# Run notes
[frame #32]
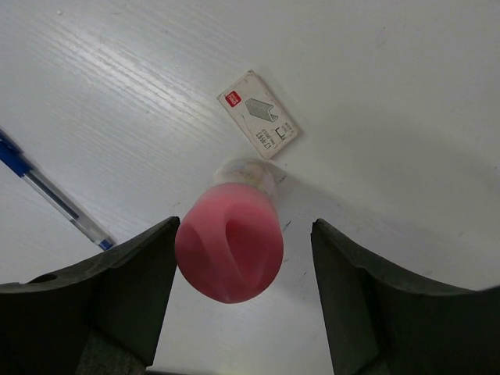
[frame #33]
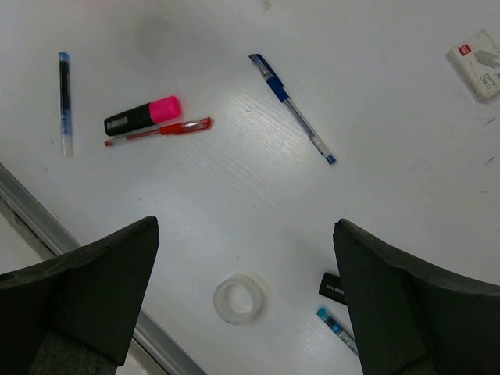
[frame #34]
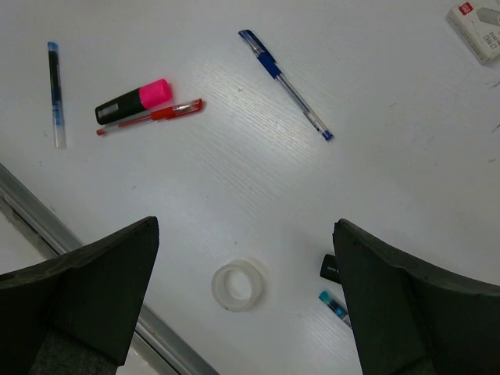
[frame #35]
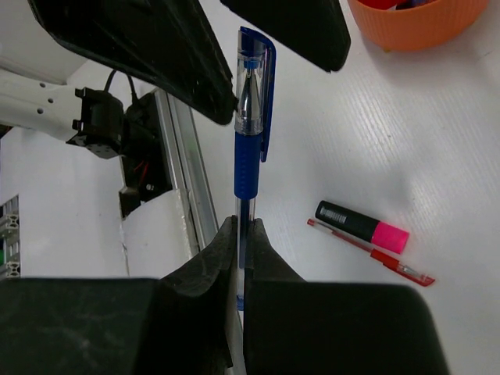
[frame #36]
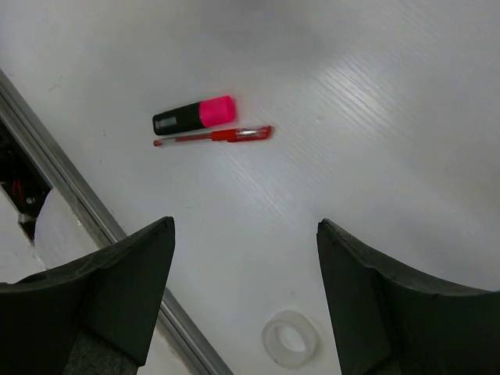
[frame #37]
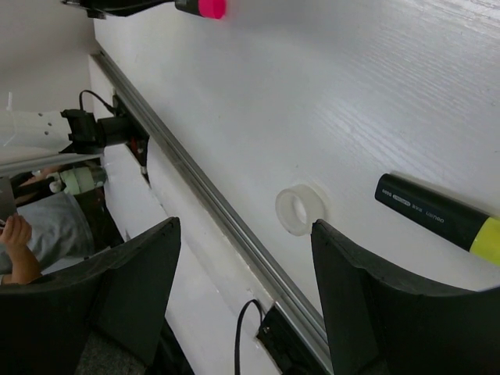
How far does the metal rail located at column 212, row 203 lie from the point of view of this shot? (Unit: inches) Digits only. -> 19.4
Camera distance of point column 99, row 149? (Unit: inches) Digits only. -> 25.2
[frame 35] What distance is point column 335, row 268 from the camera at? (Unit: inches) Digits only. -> 14.5
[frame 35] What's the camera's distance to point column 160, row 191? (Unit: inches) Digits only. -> 20.3
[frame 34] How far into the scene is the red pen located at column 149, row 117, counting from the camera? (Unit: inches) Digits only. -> 14.2
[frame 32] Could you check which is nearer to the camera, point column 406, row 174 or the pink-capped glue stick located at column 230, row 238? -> pink-capped glue stick located at column 230, row 238
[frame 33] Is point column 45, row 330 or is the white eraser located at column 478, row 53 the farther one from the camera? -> white eraser located at column 478, row 53
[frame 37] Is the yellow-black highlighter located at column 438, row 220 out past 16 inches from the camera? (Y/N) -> N
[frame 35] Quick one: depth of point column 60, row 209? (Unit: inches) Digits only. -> 26.2
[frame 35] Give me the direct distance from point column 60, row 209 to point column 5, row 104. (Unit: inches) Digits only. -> 14.6
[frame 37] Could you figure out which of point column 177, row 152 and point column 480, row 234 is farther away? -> point column 177, row 152
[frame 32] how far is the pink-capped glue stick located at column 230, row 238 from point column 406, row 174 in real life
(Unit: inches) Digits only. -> 6.9
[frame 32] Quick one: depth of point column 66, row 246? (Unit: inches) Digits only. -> 9.7
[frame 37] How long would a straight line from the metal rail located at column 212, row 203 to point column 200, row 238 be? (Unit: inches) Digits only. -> 3.7
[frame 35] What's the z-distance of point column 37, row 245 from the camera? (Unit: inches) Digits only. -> 27.0
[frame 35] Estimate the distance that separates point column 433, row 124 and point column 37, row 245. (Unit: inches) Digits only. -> 31.5
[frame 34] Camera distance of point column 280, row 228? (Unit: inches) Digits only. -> 12.7
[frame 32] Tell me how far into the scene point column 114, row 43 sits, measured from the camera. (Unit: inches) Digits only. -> 8.5
